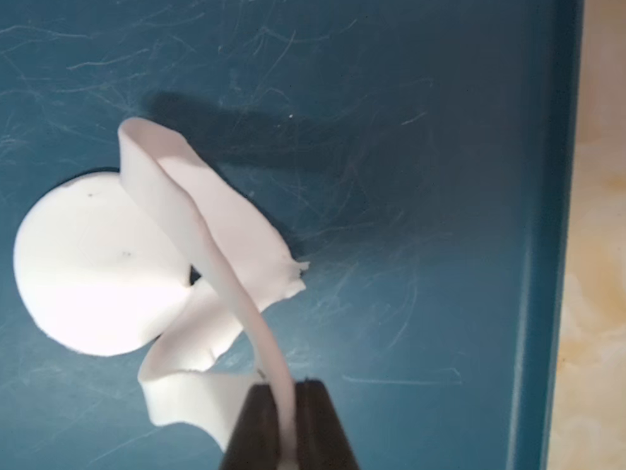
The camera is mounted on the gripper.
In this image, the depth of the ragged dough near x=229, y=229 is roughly 6.2 in.
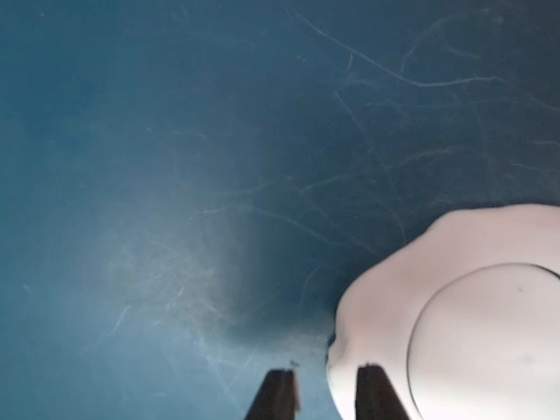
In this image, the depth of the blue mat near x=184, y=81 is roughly 4.5 in.
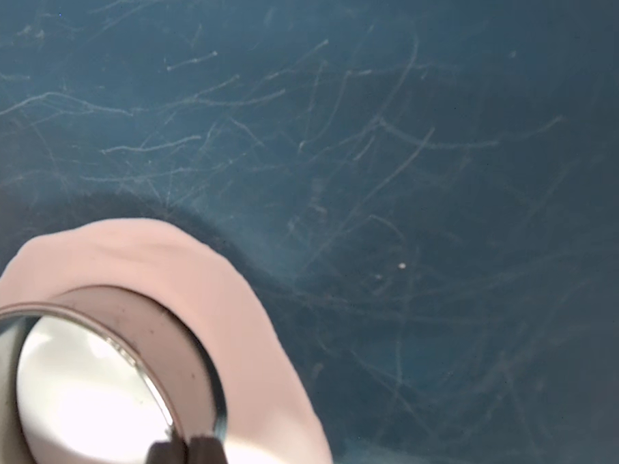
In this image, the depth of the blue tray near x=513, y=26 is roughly 4.4 in.
